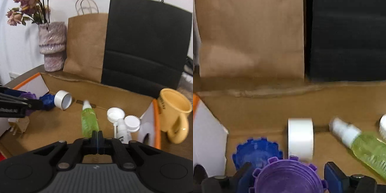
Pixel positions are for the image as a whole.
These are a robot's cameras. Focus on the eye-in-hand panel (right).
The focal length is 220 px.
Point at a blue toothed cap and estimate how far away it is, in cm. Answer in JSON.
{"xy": [256, 152], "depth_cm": 23.4}
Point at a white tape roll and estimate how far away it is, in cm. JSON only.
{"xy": [301, 139], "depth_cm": 22.3}
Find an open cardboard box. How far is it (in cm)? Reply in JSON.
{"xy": [262, 108], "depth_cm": 25.7}
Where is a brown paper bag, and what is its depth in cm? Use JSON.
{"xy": [250, 14], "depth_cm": 35.0}
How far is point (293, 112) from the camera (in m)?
0.27
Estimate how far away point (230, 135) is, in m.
0.27
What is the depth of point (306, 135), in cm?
22.5
